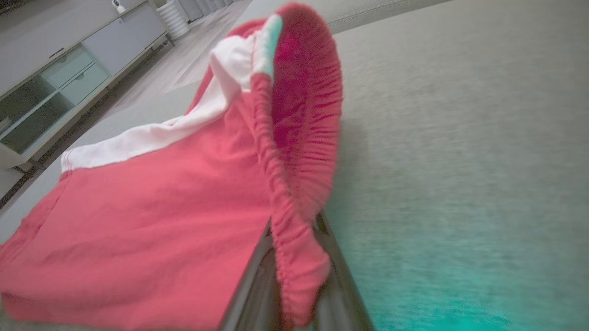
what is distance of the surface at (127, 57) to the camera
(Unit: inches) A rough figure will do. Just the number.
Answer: 83
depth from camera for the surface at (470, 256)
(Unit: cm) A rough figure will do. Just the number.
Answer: 7
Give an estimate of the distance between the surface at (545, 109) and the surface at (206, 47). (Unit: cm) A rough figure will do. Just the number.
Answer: 244
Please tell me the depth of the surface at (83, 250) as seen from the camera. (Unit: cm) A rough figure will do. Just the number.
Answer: 13
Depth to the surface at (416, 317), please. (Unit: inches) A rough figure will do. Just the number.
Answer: 3
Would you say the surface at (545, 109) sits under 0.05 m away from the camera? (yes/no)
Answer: no
